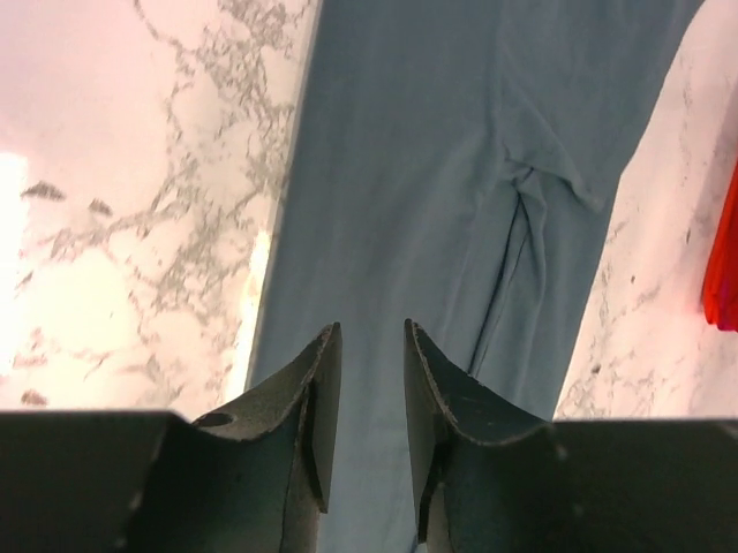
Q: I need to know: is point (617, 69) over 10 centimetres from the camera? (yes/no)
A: yes
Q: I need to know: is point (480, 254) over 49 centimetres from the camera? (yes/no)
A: no
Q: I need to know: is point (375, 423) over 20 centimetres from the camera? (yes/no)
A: yes
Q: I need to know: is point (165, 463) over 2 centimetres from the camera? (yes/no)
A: yes
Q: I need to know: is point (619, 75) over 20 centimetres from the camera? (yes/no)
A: yes
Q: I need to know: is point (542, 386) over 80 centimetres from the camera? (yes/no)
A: no
